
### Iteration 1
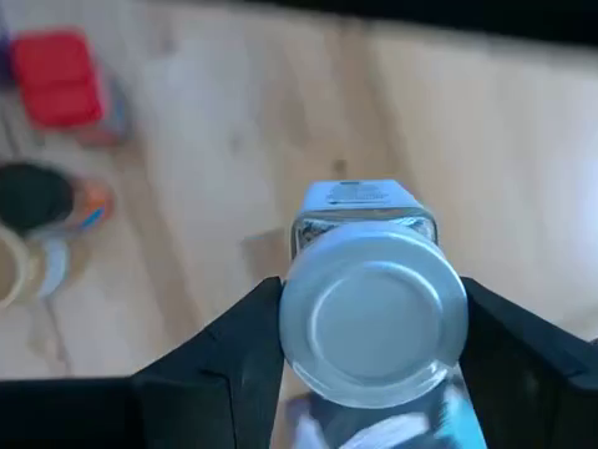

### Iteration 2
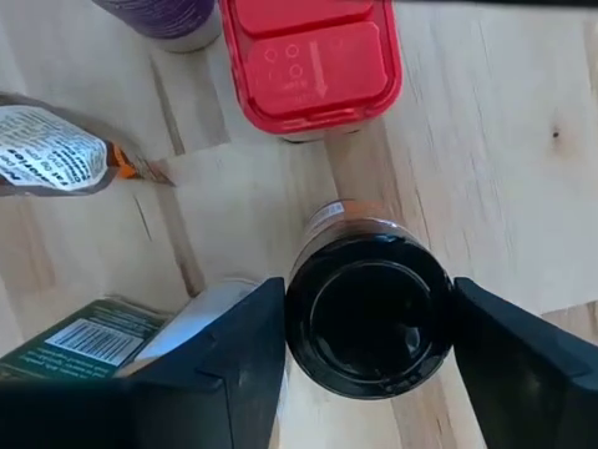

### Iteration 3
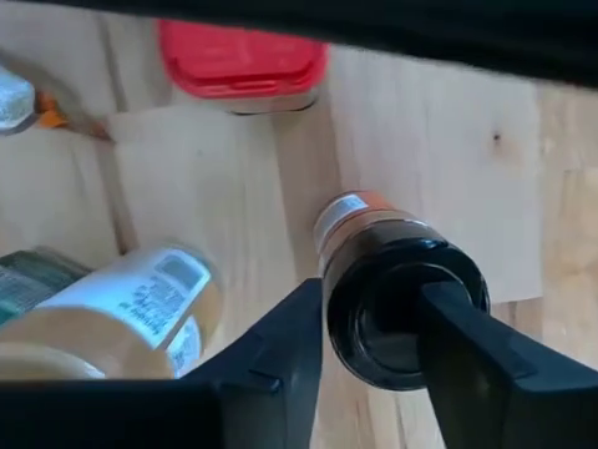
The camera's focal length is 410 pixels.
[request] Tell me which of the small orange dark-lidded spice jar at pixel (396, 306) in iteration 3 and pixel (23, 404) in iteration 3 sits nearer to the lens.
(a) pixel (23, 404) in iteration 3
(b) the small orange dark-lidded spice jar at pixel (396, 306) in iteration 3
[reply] (a) pixel (23, 404) in iteration 3
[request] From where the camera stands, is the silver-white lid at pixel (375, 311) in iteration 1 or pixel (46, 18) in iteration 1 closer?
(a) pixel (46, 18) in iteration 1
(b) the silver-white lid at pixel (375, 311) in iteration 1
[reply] (b) the silver-white lid at pixel (375, 311) in iteration 1

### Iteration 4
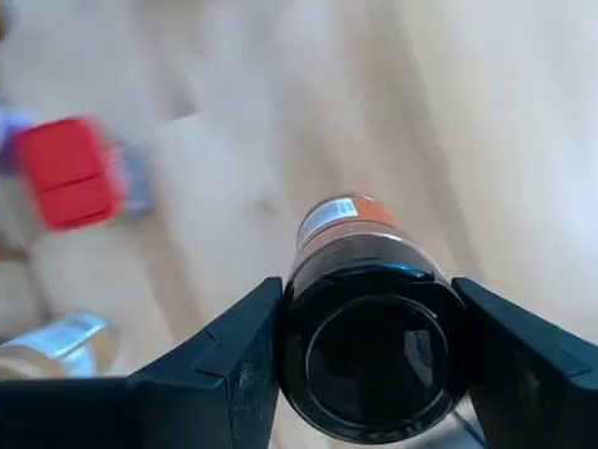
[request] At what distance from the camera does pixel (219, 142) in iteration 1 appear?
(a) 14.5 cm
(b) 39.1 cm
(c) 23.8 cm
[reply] (b) 39.1 cm
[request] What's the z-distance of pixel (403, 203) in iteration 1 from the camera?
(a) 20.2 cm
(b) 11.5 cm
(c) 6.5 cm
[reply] (b) 11.5 cm
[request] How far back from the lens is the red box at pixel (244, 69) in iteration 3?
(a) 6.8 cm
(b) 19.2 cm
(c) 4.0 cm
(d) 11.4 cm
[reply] (d) 11.4 cm
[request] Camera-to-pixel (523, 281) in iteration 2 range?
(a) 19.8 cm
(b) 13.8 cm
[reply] (a) 19.8 cm
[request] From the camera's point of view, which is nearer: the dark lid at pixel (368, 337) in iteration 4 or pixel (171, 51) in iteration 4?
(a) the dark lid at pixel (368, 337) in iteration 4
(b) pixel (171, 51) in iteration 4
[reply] (a) the dark lid at pixel (368, 337) in iteration 4
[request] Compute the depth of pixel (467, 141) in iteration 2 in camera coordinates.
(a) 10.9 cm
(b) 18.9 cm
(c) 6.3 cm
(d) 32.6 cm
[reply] (b) 18.9 cm
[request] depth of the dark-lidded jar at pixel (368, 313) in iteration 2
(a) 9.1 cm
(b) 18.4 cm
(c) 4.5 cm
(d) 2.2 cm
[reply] (a) 9.1 cm
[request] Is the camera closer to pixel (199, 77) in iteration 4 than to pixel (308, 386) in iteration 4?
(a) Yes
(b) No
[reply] (b) No
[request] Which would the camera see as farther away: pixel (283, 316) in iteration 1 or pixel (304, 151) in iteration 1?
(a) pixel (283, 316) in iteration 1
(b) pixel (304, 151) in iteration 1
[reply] (b) pixel (304, 151) in iteration 1
